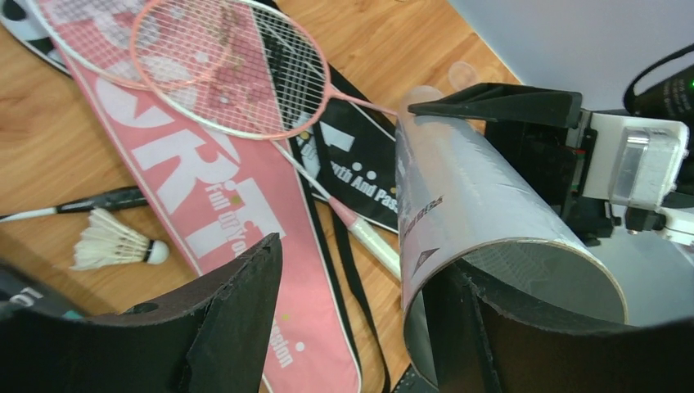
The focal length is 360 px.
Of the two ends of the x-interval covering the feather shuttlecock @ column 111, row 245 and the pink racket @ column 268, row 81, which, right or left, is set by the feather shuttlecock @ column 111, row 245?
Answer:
left
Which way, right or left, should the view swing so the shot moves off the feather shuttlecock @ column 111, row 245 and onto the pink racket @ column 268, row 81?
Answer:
right
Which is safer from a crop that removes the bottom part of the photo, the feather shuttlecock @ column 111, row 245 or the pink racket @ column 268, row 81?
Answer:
the pink racket
